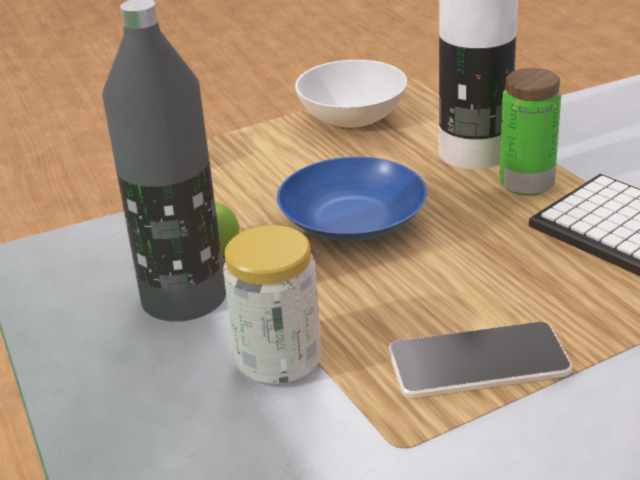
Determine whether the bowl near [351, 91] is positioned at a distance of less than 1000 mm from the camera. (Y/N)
N.

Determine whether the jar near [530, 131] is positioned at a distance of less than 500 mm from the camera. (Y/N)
N.

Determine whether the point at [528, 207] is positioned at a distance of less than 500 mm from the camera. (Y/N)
N.

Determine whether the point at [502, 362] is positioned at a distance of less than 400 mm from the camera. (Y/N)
N.

